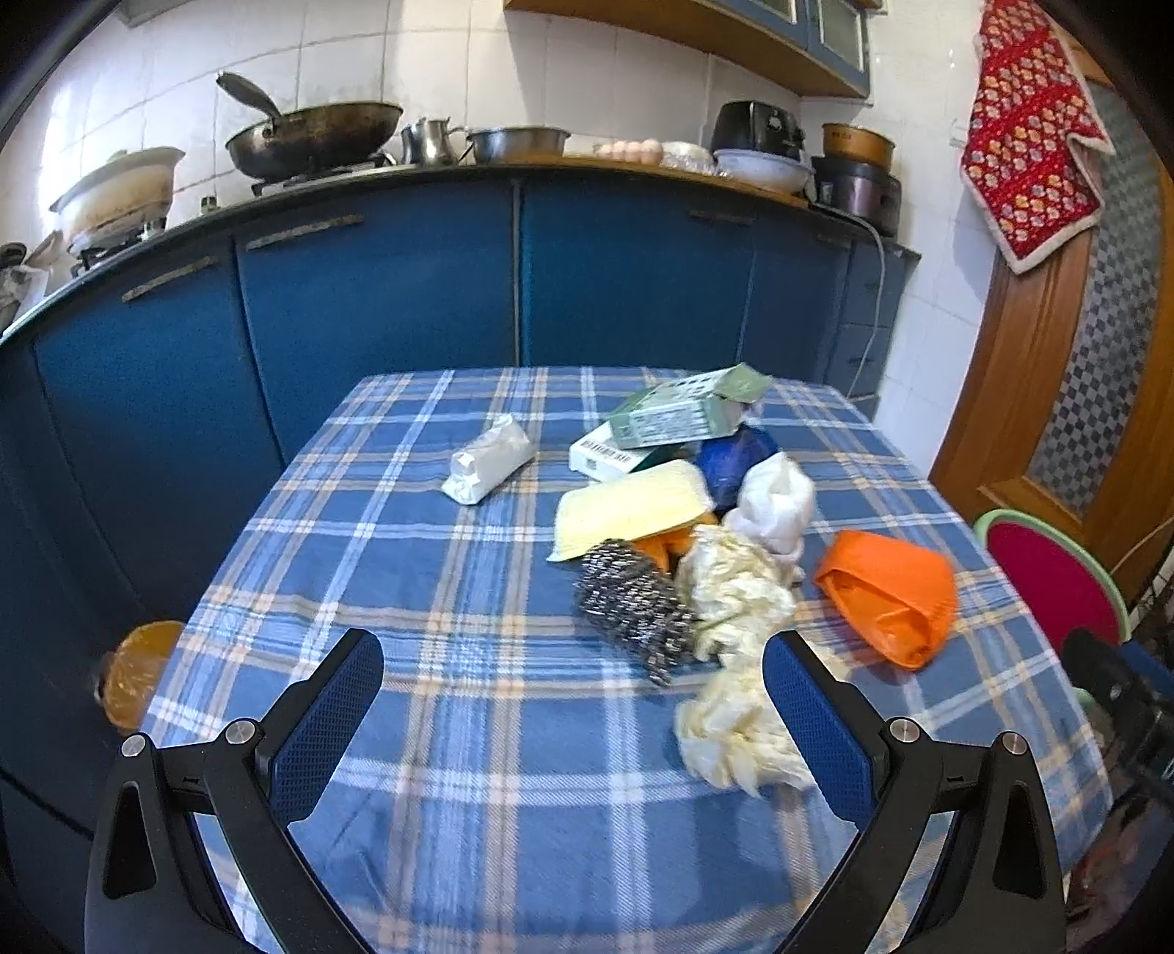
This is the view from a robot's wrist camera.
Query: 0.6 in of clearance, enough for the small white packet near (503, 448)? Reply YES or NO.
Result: NO.
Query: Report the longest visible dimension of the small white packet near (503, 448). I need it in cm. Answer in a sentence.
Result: The overall length of the small white packet near (503, 448) works out to 7.0 cm.
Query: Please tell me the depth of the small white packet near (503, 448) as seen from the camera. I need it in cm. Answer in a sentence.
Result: The small white packet near (503, 448) has a depth from the camera of 30.2 cm.
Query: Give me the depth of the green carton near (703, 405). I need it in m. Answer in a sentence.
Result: The green carton near (703, 405) is at a depth of 0.258 m.
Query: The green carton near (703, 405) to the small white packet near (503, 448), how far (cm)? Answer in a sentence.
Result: Going straight from the green carton near (703, 405) to the small white packet near (503, 448) covers 13.4 cm.
